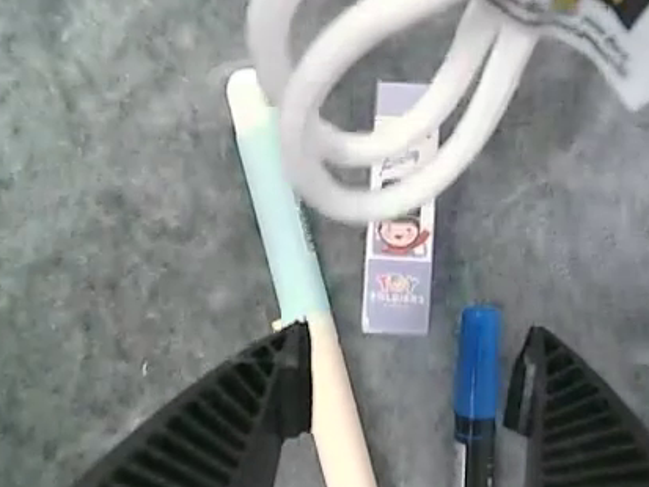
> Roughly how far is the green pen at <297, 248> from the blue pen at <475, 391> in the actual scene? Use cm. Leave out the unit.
5.6
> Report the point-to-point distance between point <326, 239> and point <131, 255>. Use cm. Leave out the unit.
5.0
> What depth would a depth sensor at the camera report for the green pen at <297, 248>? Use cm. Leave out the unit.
17.9
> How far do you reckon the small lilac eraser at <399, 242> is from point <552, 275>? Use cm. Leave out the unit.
4.2
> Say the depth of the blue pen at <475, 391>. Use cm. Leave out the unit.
16.7
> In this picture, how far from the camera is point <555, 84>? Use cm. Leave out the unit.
17.6
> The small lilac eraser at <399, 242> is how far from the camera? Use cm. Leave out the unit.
16.5
